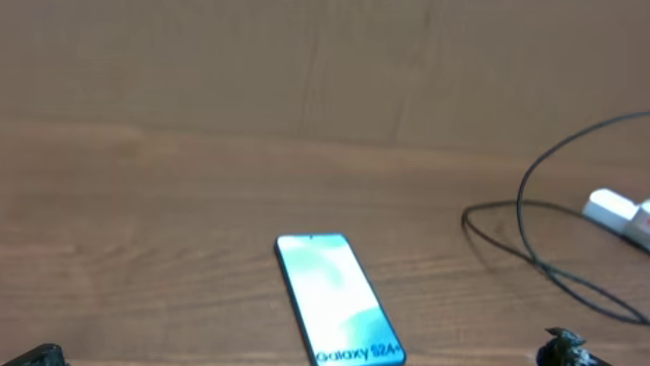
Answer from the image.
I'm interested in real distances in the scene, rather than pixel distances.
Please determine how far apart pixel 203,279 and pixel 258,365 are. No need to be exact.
Somewhere around 0.10 metres.
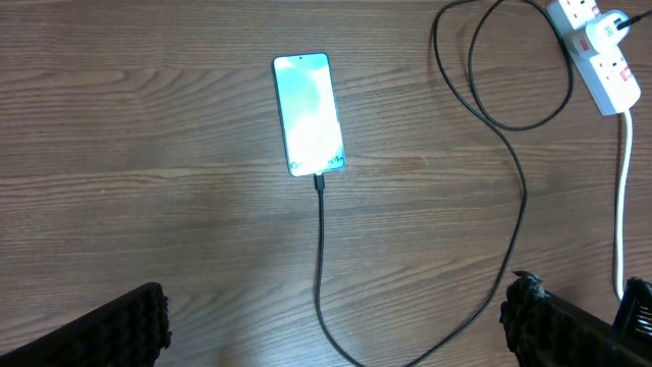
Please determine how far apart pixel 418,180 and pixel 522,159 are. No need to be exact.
Somewhere around 0.18 metres.
